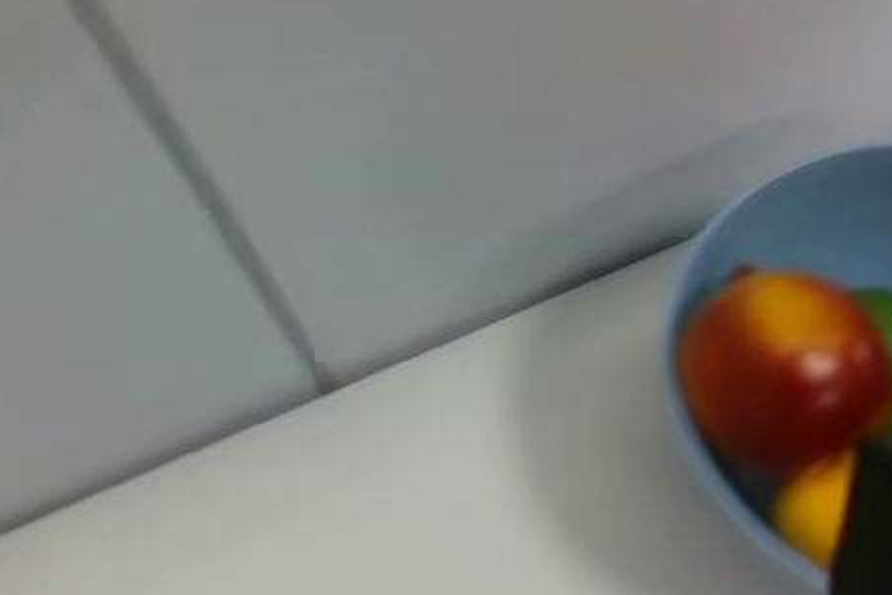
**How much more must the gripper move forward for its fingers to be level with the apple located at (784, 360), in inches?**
10.0 in

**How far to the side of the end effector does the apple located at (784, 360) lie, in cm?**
right 15.7 cm

